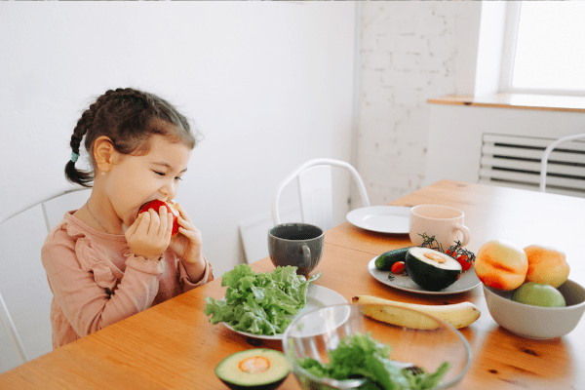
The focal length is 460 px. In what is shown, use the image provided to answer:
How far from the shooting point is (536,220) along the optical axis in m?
1.28

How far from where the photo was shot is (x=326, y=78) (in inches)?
110

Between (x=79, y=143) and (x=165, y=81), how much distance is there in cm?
89

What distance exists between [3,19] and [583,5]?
2804 millimetres

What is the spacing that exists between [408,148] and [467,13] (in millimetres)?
852

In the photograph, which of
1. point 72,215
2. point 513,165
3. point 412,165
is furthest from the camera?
point 412,165

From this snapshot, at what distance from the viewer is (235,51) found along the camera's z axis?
7.22 ft

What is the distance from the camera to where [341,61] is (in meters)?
2.89

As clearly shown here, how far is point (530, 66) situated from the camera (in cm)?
277

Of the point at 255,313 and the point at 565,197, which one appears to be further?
the point at 565,197

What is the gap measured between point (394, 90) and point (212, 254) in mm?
1573

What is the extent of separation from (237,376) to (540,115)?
229 cm

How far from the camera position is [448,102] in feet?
8.29

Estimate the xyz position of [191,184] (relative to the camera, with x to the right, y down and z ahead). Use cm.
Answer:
(-46, -5, 208)

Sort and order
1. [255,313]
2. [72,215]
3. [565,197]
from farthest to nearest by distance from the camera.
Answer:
1. [565,197]
2. [72,215]
3. [255,313]

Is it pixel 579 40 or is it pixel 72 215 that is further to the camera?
pixel 579 40

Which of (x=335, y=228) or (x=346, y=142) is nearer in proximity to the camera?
(x=335, y=228)

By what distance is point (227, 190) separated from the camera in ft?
7.52

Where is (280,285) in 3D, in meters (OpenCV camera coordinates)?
(-0.02, 0.15, 0.77)

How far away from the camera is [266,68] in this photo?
2.39 m

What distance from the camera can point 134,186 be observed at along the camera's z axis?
3.28 feet

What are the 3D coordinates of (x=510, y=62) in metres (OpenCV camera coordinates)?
(1.34, -0.81, 2.81)

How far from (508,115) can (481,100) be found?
0.58ft
